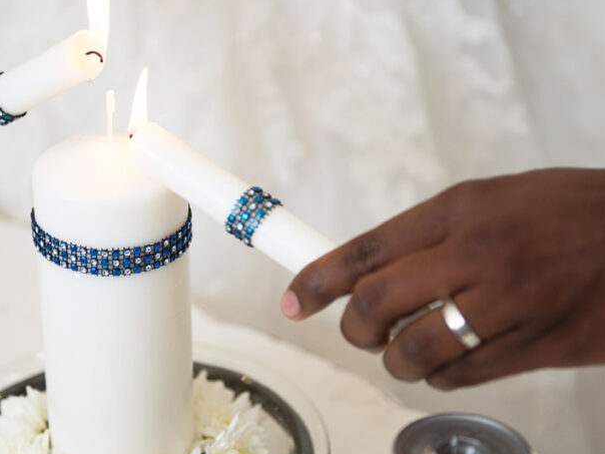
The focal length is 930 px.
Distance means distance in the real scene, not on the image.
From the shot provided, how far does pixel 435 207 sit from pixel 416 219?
1 cm

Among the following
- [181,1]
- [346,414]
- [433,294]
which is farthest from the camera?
[181,1]

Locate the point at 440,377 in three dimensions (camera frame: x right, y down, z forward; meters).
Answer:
(0.06, 0.07, 0.45)

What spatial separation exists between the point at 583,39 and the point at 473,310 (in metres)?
0.81

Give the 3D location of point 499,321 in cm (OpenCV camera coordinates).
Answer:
(9, 4, 43)

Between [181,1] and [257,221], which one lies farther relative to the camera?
[181,1]

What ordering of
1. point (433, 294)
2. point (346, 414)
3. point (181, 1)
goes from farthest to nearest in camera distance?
point (181, 1)
point (346, 414)
point (433, 294)

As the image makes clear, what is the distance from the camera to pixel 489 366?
45 centimetres

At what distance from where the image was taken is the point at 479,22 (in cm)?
100

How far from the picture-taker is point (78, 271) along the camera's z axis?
0.48 meters

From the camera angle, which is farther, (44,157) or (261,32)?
(261,32)

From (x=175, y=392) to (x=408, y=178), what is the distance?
0.51 metres

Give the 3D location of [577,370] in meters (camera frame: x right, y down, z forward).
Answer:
(0.31, 0.16, 1.08)

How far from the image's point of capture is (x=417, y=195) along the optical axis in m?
1.00

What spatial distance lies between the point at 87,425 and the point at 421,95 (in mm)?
572

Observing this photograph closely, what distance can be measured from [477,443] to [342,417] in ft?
1.12

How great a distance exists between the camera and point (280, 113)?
955 mm

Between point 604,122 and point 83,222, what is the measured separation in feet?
2.86

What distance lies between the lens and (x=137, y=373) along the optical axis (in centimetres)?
51

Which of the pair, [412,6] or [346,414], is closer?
[346,414]

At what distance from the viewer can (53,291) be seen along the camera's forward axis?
50 centimetres

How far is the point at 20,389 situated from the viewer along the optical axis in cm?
63

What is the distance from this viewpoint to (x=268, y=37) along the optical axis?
0.94 metres
